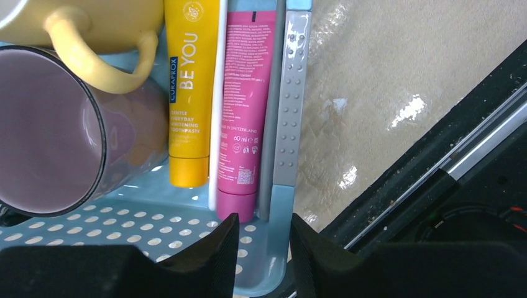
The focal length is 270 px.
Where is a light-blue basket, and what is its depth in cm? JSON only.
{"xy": [152, 215], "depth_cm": 20.9}
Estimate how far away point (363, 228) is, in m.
0.22
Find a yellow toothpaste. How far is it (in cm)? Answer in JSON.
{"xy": [191, 15], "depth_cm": 18.5}
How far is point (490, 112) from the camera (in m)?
0.19
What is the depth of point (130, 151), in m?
0.16
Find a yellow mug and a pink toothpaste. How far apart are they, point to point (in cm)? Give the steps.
Yellow mug: at (86, 27), depth: about 12.8 cm
Pink toothpaste: at (249, 24), depth: about 18.6 cm
Difference in the image plane: about 7.9 cm
Depth difference = 18.6 - 12.8 = 5.8 cm
Total distance = sqrt(difference in the image plane^2 + depth difference^2) = sqrt(7.9^2 + 5.8^2) = 9.8 cm
